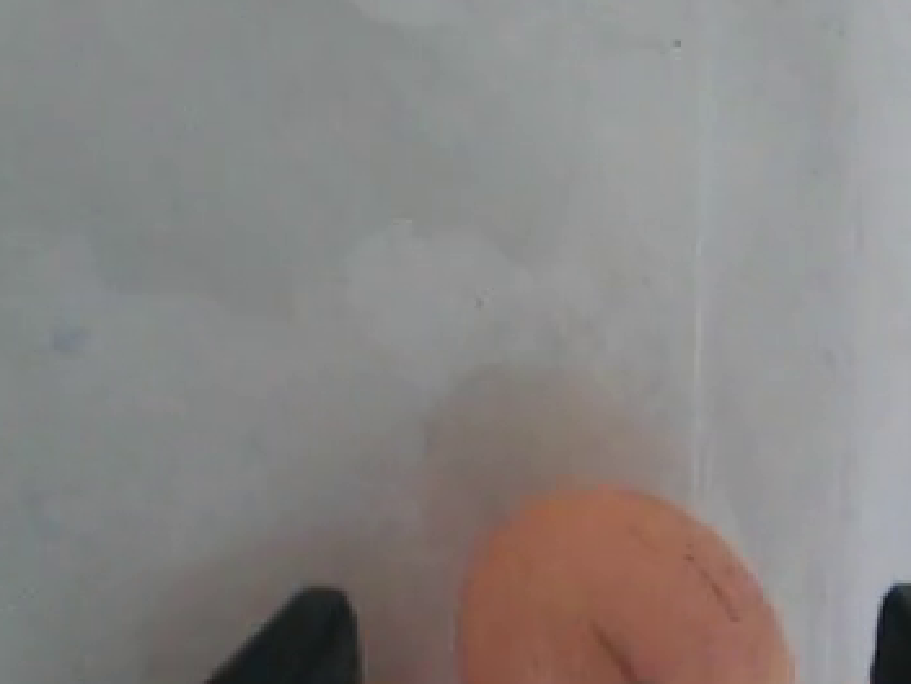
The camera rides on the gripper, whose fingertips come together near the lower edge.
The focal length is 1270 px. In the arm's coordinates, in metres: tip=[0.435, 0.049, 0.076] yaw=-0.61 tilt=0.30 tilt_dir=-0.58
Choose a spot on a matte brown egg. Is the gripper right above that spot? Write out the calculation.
Matte brown egg: at (627, 669)
Spot straight below the gripper: (469, 375)
Offset right in the picture ≈ 0.013 m
Offset up in the picture ≈ -0.025 m
Picture right, in the arm's axes = (cos(yaw), sin(yaw)) = (cos(-0.61), sin(-0.61)) = (0.820, -0.573)
Picture up, in the arm's axes = (-sin(yaw), cos(yaw)) = (0.573, 0.820)
Move = offset right * picture right + offset up * picture up = 0.013 * (0.820, -0.573) + (-0.025) * (0.573, 0.820) = (-0.004, -0.028) m
New position = tip + move = (0.435, 0.049) + (-0.004, -0.028) = (0.431, 0.021) m
Length of the move = sqrt((-0.004)^2 + (-0.028)^2) = 0.028 m
Lined up (within 0.02 m)? 0.028 >= 0.02, so no
